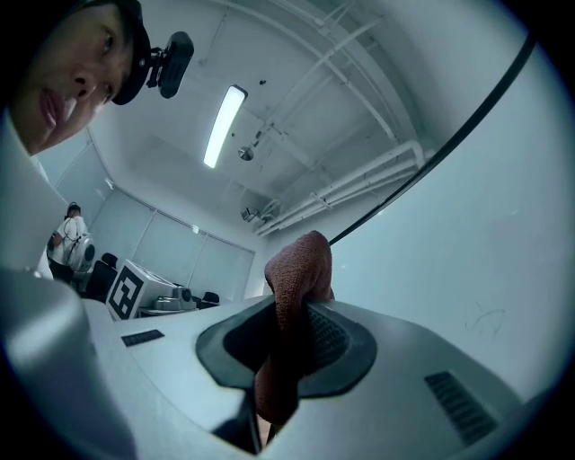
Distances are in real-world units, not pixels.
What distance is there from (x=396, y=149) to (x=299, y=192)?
206.1 centimetres

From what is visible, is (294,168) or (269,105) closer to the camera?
(269,105)

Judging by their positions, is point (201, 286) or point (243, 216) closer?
point (201, 286)

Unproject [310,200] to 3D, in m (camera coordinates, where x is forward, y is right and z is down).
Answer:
(1.922, 0.313, -0.421)

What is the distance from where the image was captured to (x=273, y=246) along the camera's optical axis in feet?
10.45

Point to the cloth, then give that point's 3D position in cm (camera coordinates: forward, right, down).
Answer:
(292, 278), at (9.8, 0.3, 3.7)

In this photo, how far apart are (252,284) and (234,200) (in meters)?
2.08

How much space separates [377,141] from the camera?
160.8 centimetres

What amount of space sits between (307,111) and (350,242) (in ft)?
6.65

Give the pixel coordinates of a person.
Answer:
[71, 237]

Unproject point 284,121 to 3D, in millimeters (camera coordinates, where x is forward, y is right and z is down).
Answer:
(1706, -65, -1609)

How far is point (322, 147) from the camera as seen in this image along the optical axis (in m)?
1.99

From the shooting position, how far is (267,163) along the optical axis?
249.3 cm

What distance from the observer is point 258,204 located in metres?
3.59

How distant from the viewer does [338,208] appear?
2.02 metres

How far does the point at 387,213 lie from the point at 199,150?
3370 millimetres

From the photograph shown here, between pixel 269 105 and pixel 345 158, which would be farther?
pixel 345 158

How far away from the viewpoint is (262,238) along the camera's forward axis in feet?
11.48

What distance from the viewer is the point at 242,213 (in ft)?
10.79
